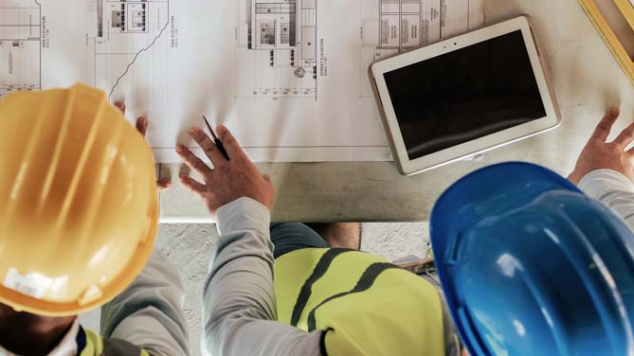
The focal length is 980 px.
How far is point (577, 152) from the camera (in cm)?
145.8
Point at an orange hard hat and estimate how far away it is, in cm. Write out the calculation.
Position in the image: (50, 201)
Edges: (27, 310), (79, 82)
Apparent span = √((79 − 27)² + (310 − 82)²) = 234 px
True span ≈ 25.4 cm
Distance from the camera = focal length × true span / apparent span = 980 × 25.4 / 234 = 106.4 cm
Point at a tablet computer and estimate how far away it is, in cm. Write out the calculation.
Position in the image: (463, 96)
Edges: (383, 121), (545, 68)
Apparent span = √((545 − 383)² + (121 − 68)²) = 170 px
True span ≈ 24.8 cm
Distance from the camera = focal length × true span / apparent span = 980 × 24.8 / 170 = 143.0 cm
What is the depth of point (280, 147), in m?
1.437
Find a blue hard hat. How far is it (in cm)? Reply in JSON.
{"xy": [549, 295], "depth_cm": 100.1}
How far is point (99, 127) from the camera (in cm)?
108.9
